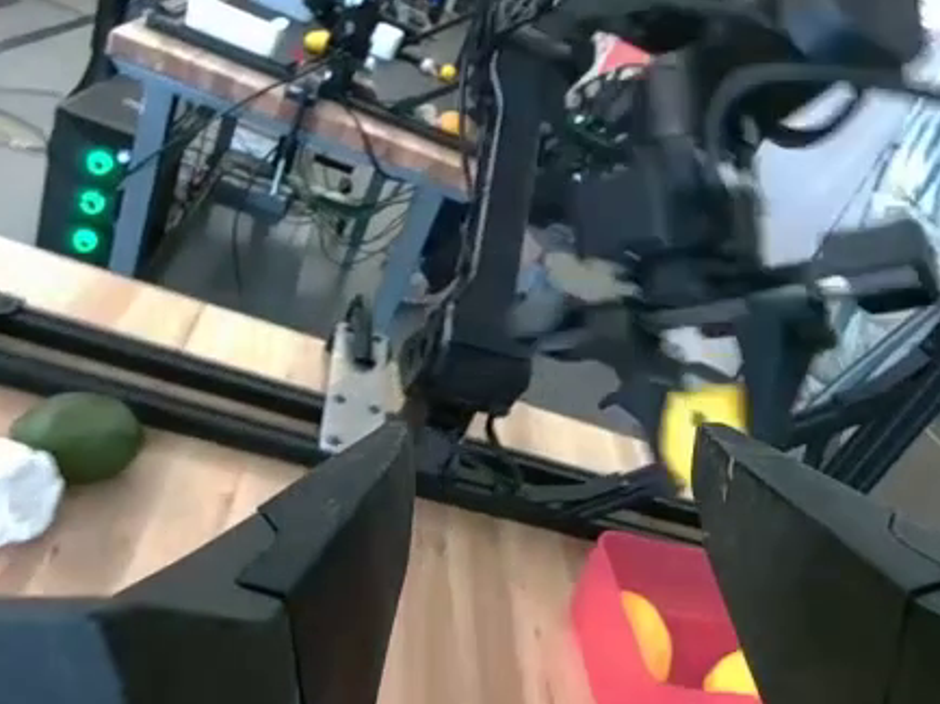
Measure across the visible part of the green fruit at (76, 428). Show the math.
Real size: about 6.3 cm
Opposite edges: (42, 403), (127, 466)
Size in pixels = sqrt((127 - 42)^2 + (466 - 403)^2) = 106 px
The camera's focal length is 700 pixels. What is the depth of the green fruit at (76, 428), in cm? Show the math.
Depth = focal length * real size / size in pixels = 700 * 6.3 / 106 = 41.6 cm
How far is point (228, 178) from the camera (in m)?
2.46
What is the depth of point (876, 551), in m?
0.07
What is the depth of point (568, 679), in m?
0.48
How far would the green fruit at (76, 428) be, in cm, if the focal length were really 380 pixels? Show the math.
Depth = focal length * real size / size in pixels = 380 * 6.3 / 106 = 22.6 cm
